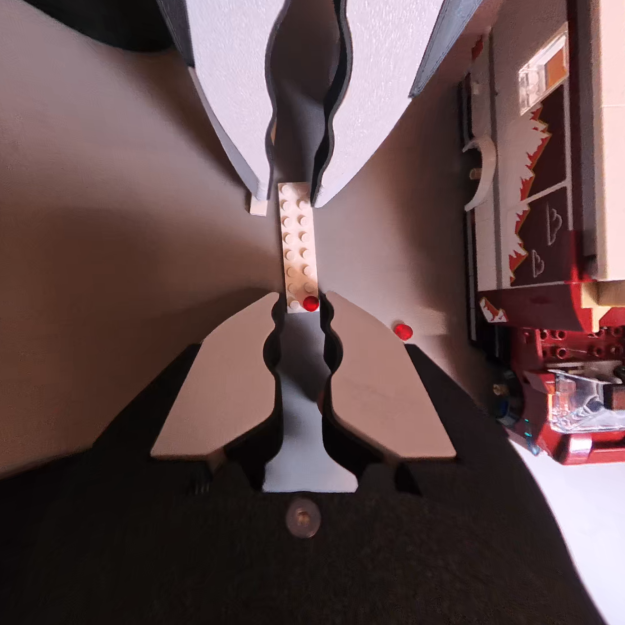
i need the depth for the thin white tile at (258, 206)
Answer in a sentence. The distance from the camera to the thin white tile at (258, 206) is 14.3 centimeters.
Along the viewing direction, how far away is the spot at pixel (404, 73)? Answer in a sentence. The spot at pixel (404, 73) has a depth from the camera of 9.1 centimeters.
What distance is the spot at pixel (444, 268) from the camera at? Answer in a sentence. The image puts the spot at pixel (444, 268) at a depth of 15.1 centimeters.
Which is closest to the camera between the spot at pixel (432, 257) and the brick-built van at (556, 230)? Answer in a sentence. The nearer to the camera, of the spot at pixel (432, 257) and the brick-built van at (556, 230), is the brick-built van at (556, 230).
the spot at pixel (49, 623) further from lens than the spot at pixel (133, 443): No
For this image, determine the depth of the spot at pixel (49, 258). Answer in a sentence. The spot at pixel (49, 258) is at a depth of 14.0 centimeters.
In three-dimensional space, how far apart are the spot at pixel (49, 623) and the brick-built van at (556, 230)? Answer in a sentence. The spot at pixel (49, 623) and the brick-built van at (556, 230) are 14.9 centimeters apart.
